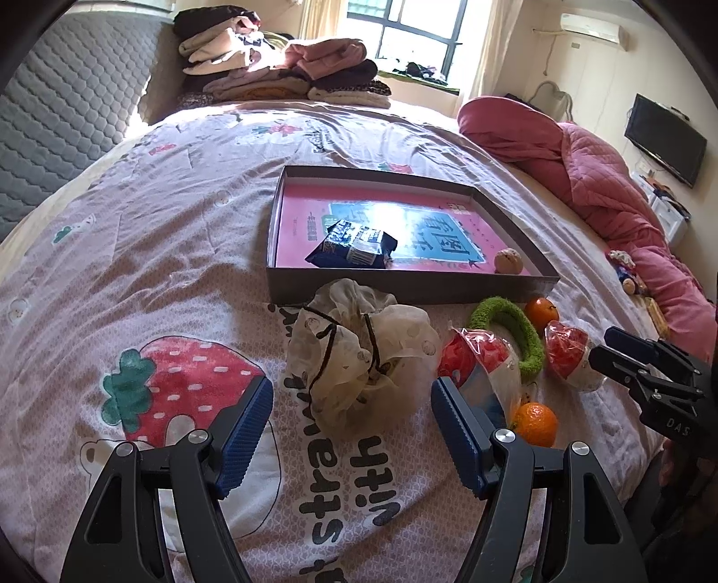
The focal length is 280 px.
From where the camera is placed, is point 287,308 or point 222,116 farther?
point 222,116

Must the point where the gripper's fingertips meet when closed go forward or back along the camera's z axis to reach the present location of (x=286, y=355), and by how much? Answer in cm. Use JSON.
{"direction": "forward", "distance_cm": 4.3}

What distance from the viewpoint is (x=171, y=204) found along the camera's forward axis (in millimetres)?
277

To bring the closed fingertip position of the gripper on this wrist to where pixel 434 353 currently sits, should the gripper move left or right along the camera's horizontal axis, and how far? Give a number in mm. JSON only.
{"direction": "right", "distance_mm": 44}

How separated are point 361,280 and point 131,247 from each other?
0.770 ft

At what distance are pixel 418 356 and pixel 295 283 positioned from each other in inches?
4.02

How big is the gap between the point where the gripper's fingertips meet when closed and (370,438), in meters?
0.049

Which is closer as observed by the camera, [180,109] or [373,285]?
[373,285]

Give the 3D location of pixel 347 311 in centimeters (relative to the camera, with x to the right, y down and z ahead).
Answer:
(-0.5, 0.2, 17.2)

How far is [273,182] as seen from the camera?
1.139 feet

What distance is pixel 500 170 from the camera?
57.0 cm

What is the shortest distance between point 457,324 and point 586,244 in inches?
20.86

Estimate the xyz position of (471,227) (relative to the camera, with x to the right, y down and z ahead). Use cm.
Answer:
(16.0, -11.0, 34.5)

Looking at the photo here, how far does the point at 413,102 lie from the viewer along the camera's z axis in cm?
227.2

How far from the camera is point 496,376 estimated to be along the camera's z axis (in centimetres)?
13.5

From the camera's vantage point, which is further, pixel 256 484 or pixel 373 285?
pixel 373 285

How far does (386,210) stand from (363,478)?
0.971 feet

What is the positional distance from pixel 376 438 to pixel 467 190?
0.401m

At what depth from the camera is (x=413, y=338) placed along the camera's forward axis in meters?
0.145

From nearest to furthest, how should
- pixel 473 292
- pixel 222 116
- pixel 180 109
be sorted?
1. pixel 473 292
2. pixel 222 116
3. pixel 180 109

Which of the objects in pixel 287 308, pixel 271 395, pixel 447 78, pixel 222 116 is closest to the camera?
pixel 271 395

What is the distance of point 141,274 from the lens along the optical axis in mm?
198

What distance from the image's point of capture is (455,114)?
7.748ft

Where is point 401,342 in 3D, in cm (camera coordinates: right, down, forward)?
(2.5, 1.8, 14.4)

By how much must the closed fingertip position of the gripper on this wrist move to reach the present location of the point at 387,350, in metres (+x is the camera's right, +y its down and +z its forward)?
(0.017, -0.013, 0.012)

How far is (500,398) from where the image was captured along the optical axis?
13.1 cm

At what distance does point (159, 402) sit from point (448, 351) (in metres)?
0.179
